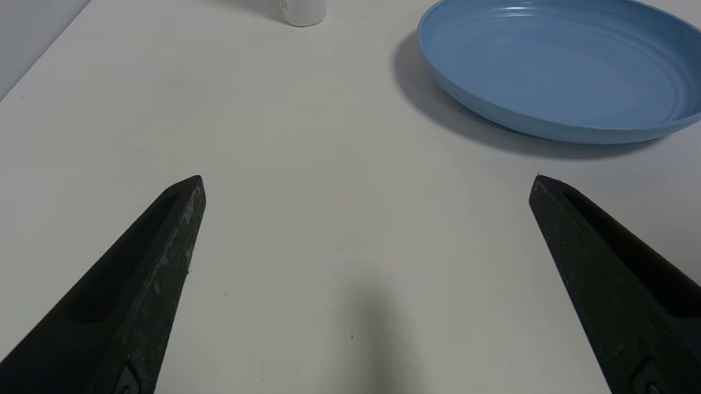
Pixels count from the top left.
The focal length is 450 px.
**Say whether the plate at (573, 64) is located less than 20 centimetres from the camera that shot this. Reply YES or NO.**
NO.

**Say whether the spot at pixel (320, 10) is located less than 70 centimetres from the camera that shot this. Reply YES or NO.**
YES.

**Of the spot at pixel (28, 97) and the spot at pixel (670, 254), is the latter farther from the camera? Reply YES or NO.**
NO.

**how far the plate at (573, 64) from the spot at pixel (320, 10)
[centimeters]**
20.4 centimetres.

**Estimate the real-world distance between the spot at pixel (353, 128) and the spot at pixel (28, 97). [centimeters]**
23.5 centimetres.

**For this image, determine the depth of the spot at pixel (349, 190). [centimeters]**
24.1 centimetres.

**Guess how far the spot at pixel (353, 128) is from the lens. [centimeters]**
27.9 centimetres.

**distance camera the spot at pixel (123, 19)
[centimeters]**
39.4 centimetres.

